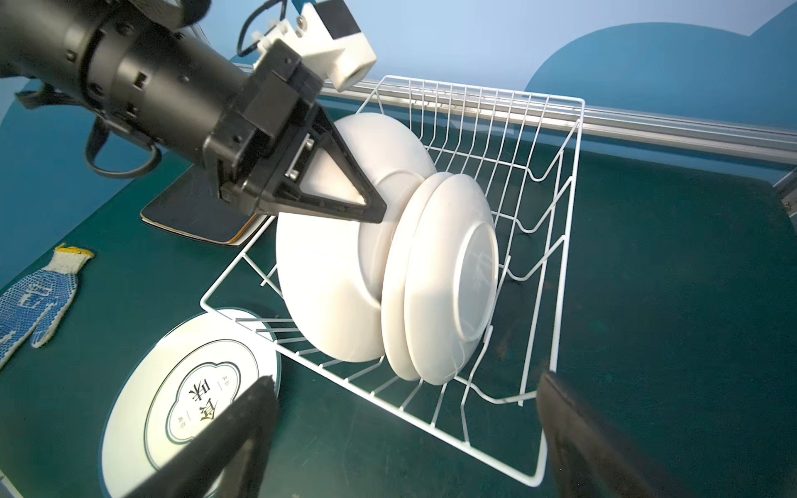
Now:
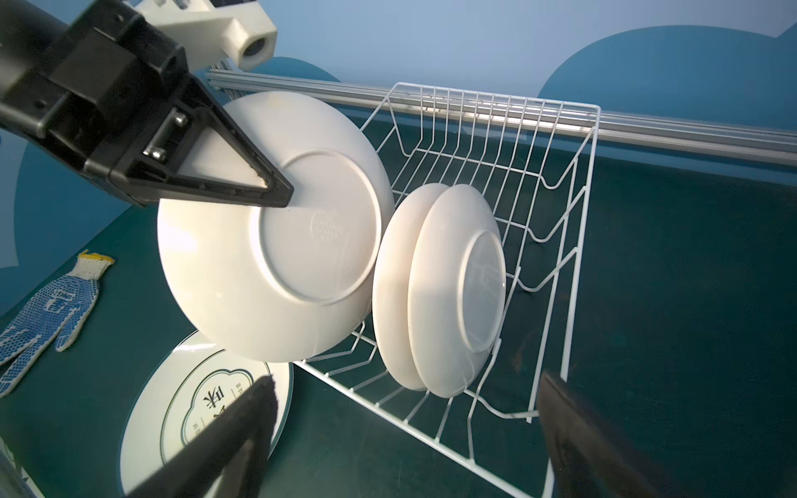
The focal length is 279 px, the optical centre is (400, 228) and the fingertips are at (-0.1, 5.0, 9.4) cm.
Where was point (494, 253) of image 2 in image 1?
[489, 243]
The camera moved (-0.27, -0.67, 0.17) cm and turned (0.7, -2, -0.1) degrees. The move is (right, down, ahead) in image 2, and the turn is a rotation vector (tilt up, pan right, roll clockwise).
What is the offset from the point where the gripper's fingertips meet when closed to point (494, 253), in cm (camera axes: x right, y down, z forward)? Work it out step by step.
Match in image 1: (489, 243)
Lens distortion: small
Without the rotation = (489, 243) rotated by (-0.7, 2, 0.1) degrees = (500, 247)
Shift in x = 500 - 494 = 6 px, too small to triangulate
Depth by eye ~ 28.3 cm
Right of the camera = (x - centre x) * depth / focal length = (494 - 400) * 28.3 / 279 = 9.5 cm
Down from the camera = (y - centre y) * depth / focal length = (253 - 228) * 28.3 / 279 = 2.5 cm
From the fingertips = (right, down, depth) - fingertips = (9.5, 2.5, 28.3) - (-0.1, 5.0, 9.4) = (9.6, -2.5, 18.9) cm
Would the fingertips close on that exact spot? no
